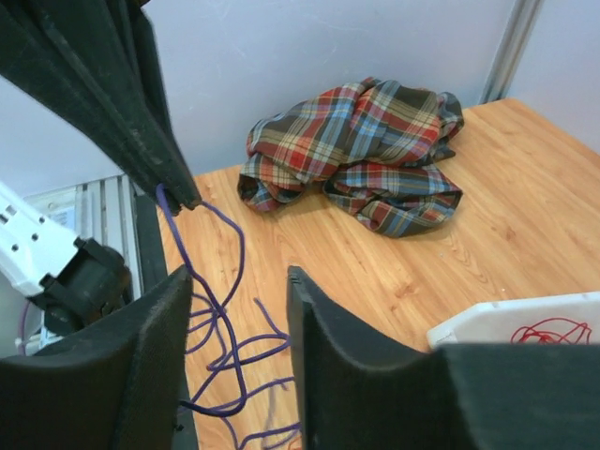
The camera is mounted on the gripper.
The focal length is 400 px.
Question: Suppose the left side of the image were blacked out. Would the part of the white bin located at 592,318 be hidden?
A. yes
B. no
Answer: B

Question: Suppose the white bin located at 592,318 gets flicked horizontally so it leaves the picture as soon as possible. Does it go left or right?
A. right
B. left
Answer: A

